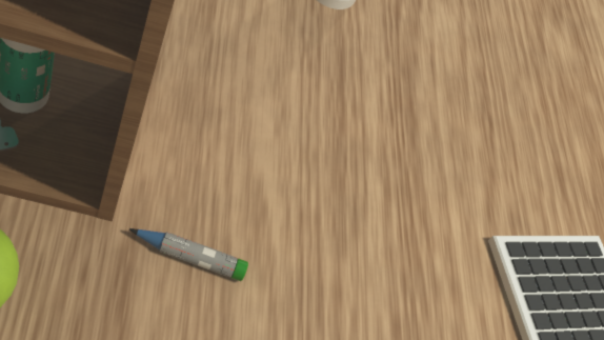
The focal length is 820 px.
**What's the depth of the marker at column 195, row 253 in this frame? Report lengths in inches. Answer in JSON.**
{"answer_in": 28.1}

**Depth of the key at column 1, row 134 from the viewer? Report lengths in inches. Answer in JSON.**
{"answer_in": 28.1}

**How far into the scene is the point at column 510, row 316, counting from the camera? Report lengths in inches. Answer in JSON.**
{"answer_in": 31.8}

